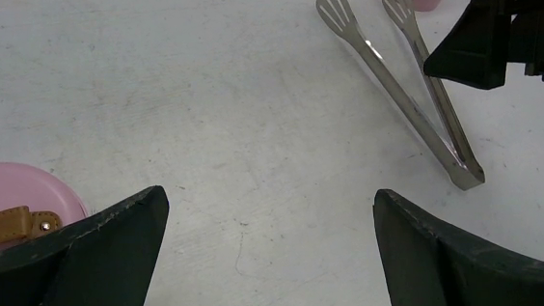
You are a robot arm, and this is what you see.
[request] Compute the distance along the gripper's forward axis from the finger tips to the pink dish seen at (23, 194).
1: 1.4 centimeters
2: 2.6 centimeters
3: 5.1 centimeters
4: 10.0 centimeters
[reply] 3
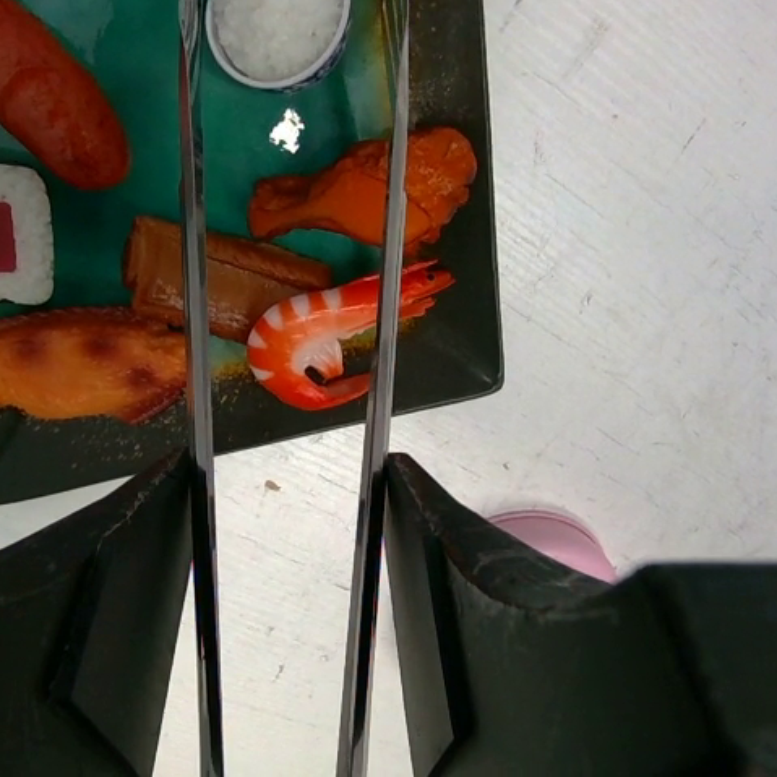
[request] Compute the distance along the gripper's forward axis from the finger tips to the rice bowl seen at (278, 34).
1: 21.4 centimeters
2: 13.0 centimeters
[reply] 2
